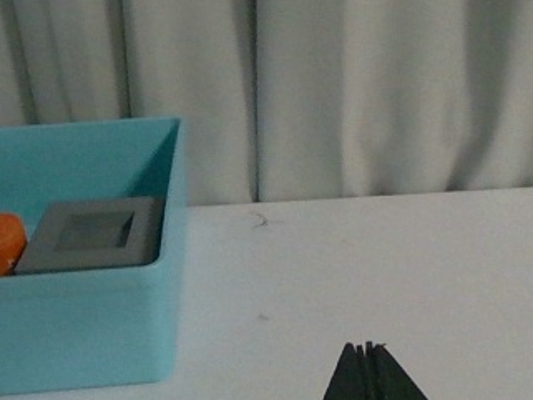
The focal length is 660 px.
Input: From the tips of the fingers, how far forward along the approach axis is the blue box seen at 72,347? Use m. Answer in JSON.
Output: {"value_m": 0.25}
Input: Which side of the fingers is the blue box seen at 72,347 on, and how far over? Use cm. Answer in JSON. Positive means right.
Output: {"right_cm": -15}
